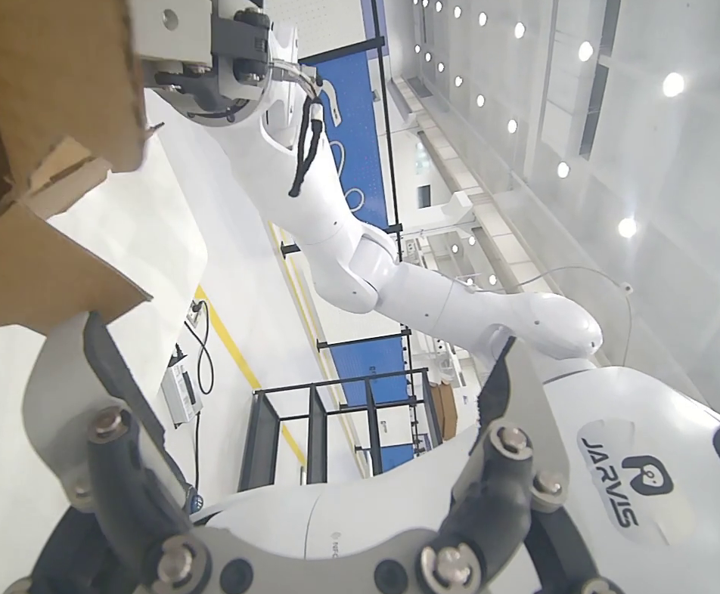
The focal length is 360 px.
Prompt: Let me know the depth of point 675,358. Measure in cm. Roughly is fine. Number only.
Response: 370

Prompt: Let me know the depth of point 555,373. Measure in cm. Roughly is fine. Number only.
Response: 46

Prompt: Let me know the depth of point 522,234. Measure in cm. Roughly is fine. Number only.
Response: 548

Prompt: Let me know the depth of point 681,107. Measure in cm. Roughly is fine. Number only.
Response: 320

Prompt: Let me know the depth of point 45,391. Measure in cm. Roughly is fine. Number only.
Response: 8

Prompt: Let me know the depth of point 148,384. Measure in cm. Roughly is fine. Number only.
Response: 41

